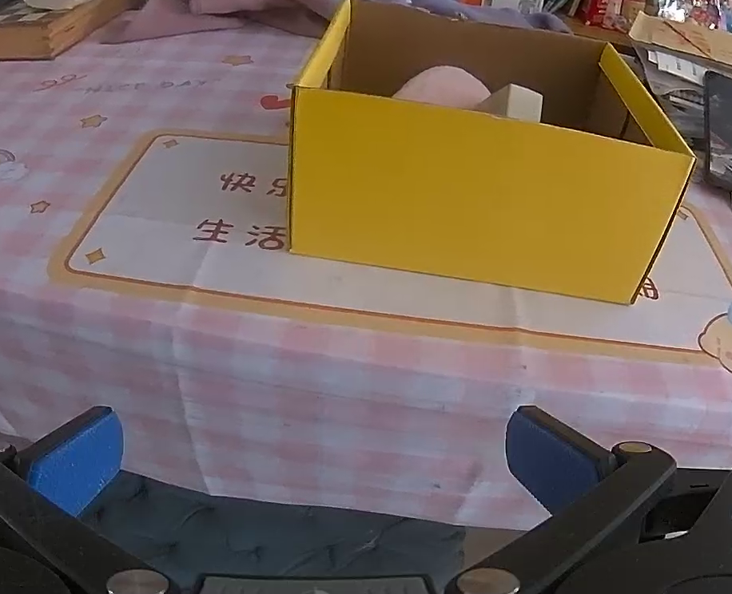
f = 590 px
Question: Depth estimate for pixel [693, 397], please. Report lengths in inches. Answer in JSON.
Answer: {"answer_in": 13.2}

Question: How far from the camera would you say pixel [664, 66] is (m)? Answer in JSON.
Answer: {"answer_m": 0.590}

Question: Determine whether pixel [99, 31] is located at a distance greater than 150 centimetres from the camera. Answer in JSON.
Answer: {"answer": false}

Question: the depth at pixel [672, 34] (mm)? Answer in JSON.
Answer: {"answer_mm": 636}

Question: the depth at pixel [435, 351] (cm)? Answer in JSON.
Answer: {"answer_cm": 34.4}

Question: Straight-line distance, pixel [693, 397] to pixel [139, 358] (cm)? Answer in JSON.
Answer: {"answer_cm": 35.0}

